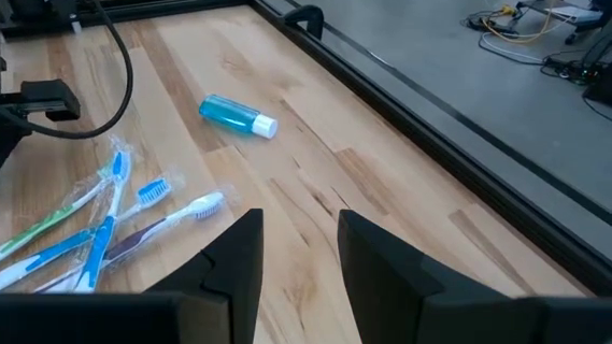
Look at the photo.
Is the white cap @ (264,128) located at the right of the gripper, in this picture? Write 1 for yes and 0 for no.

0

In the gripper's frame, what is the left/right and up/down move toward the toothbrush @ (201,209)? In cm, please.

6.8 cm left, then 8.5 cm down

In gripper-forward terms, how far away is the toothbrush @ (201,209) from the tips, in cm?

approx. 17.1 cm

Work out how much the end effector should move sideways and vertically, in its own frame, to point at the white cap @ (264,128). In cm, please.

1.6 cm left, then 4.2 cm down

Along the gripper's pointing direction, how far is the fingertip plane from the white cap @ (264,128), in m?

approx. 0.276 m

